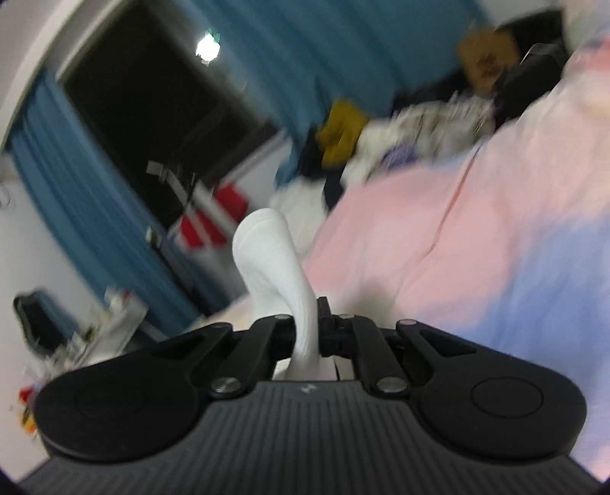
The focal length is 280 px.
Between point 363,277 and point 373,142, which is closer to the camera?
point 363,277

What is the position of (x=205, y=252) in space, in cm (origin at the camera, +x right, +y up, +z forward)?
(-67.9, -7.8, 174.6)

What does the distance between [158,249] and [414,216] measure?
3.994 ft

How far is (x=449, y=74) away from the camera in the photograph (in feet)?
4.158

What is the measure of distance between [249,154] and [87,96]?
1511 millimetres

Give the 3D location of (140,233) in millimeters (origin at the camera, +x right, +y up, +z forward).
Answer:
(-1168, 45, 1697)

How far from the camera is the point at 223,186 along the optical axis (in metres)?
1.589

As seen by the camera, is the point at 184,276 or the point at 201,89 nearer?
the point at 184,276

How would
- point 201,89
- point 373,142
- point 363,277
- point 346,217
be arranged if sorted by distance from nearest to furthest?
point 363,277 < point 346,217 < point 373,142 < point 201,89

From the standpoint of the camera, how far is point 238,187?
5.381 ft

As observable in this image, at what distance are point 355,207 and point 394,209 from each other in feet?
0.276

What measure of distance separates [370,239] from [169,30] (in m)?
2.046

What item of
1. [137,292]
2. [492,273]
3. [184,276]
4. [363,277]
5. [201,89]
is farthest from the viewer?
[137,292]

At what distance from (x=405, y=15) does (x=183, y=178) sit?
1.502 metres

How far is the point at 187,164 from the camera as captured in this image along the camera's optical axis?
174.9 centimetres

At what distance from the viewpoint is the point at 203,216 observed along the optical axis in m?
1.461

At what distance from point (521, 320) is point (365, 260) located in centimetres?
20.4

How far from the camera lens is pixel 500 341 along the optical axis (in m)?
0.172

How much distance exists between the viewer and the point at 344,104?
3.938 feet

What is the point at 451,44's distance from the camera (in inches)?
47.92

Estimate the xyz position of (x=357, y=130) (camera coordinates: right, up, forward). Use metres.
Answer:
(0.174, 0.419, 1.022)

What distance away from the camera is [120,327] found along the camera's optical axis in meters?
1.535

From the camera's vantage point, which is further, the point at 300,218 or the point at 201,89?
the point at 201,89
